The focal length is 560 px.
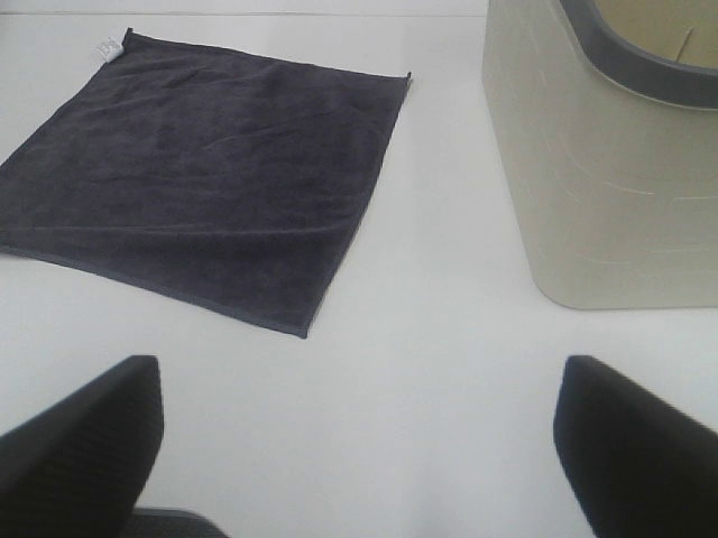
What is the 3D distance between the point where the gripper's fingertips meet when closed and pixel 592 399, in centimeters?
4.6

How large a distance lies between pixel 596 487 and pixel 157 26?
0.702 meters

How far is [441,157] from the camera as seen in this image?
504mm

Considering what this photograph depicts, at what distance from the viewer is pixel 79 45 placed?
65.0cm

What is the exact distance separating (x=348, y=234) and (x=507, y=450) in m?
0.199

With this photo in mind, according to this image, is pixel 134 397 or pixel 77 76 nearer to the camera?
pixel 134 397

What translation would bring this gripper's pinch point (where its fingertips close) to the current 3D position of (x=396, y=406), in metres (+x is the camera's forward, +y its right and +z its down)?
(0.238, 0.024, 0.069)

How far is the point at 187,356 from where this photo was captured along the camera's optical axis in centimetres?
38.7

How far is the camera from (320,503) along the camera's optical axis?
0.324 meters

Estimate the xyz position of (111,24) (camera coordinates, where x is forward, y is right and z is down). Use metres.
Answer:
(0.678, -0.296, -0.270)

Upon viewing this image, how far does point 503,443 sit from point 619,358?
3.98 inches

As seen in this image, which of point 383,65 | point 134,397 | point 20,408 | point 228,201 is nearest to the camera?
point 134,397

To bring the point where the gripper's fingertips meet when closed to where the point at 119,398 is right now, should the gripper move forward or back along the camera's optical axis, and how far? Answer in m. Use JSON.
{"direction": "back", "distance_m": 0.021}

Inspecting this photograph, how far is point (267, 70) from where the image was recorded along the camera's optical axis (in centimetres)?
60.4

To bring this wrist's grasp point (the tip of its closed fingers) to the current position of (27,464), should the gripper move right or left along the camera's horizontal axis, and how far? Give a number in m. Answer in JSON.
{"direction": "left", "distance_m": 0.045}

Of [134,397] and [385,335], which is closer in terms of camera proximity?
[134,397]

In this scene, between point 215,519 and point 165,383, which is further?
point 165,383

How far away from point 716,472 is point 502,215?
0.390 metres

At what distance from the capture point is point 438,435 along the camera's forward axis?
0.345 meters

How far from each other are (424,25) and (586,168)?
0.403 meters

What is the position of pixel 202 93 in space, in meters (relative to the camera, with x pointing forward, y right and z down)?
(0.583, -0.162, -0.162)

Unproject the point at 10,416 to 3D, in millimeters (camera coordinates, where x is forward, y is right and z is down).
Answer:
(366, -225, 108)

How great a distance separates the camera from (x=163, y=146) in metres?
0.531

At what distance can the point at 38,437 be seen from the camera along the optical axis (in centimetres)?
8.3

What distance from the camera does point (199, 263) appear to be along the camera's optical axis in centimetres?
43.7

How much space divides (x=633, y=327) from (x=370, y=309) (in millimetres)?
180

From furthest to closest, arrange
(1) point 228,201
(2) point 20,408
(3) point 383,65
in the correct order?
(3) point 383,65, (1) point 228,201, (2) point 20,408
